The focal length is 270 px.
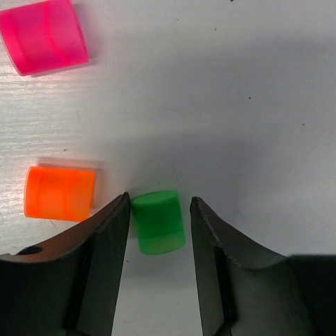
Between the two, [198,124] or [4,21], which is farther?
[198,124]

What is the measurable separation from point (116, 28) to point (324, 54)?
0.112m

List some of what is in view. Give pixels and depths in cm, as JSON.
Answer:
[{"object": "pink cap", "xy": [42, 36], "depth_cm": 11.3}, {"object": "orange cap", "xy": [59, 193], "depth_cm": 13.3}, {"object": "green pen cap", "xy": [157, 222], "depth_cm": 14.8}]

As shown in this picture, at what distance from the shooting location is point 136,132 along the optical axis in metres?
0.143

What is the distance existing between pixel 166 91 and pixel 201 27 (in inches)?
1.38

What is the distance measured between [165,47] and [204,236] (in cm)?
9.3

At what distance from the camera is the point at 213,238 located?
8.8cm

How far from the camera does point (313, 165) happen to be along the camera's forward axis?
0.167m

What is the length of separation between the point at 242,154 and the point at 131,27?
88mm

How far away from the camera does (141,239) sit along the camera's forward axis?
0.495 ft

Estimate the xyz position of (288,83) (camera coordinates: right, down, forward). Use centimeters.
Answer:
(6.6, -4.7, 15.0)

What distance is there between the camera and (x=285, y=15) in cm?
14.0

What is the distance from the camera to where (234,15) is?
13.6 centimetres

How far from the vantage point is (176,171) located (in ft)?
0.501

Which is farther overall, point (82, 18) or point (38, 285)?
point (82, 18)

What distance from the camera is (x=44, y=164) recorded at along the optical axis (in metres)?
0.139

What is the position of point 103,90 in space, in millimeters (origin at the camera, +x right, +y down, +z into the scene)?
(-31, -38, 135)

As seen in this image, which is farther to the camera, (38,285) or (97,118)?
(97,118)
